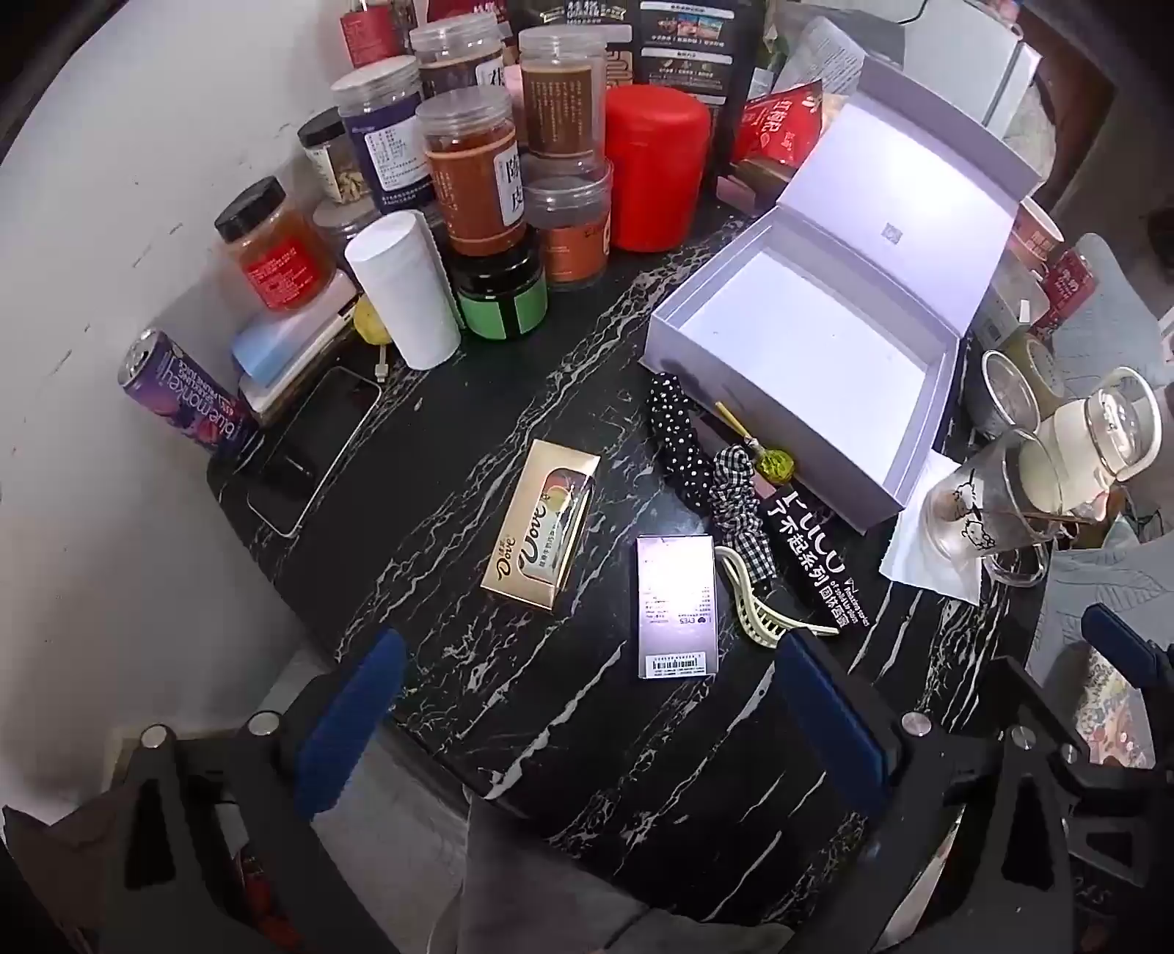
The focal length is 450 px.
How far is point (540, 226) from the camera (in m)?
0.30
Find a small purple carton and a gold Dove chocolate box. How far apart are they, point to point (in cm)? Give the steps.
Small purple carton: at (674, 568), depth: about 27.7 cm
Gold Dove chocolate box: at (532, 558), depth: about 25.9 cm
Offset in the image plane: about 8.7 cm
Depth offset = 27.7 - 25.9 = 1.8 cm
Total distance = sqrt(offset in the image plane^2 + depth offset^2) = sqrt(8.7^2 + 1.8^2) = 8.9 cm
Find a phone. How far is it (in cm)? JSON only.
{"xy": [295, 468], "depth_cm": 31.7}
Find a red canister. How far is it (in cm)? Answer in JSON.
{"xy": [658, 130], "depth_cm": 25.8}
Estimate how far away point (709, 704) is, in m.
0.26
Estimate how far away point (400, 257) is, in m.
0.24
